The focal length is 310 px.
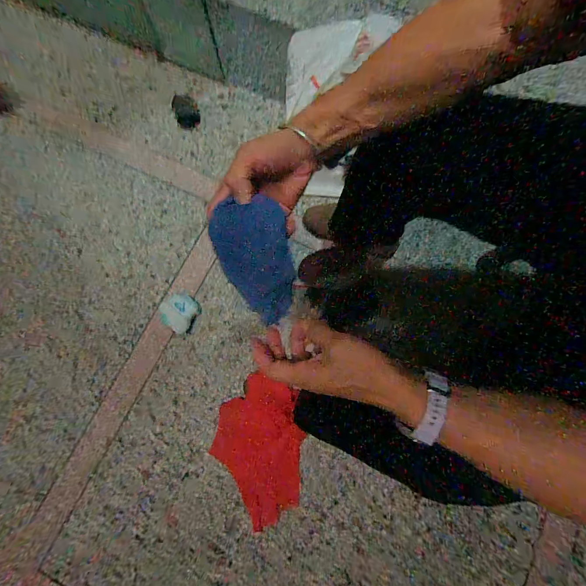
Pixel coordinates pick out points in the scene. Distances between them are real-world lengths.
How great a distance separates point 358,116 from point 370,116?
0.47 inches

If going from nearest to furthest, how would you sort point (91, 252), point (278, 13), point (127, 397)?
1. point (127, 397)
2. point (91, 252)
3. point (278, 13)

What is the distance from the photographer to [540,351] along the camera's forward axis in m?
0.287

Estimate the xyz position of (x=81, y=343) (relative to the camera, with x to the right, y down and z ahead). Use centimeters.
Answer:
(-51.7, 12.5, 76.1)

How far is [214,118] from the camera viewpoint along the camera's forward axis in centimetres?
89.8

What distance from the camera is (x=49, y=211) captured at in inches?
32.71

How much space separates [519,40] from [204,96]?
2.863 ft

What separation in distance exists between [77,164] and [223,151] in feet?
1.321

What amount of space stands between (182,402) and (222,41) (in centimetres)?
101.4

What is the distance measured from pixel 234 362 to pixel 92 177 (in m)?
0.640

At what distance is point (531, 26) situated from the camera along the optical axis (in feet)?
0.767

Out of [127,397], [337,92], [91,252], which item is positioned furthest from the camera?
[91,252]

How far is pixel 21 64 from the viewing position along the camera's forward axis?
2.821ft

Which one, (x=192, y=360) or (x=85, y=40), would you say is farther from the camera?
(x=85, y=40)

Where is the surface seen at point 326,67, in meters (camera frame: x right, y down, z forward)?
(0.085, -0.584, 0.805)

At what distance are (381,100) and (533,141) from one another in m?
0.143

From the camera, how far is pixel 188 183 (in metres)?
0.846

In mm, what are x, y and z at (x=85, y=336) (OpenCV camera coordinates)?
(-511, 106, 765)

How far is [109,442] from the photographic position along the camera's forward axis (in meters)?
0.705

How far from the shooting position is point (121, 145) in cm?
87.6

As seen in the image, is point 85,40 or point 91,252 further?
point 85,40

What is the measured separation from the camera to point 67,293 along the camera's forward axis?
0.778 m

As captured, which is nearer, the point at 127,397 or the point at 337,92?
the point at 337,92
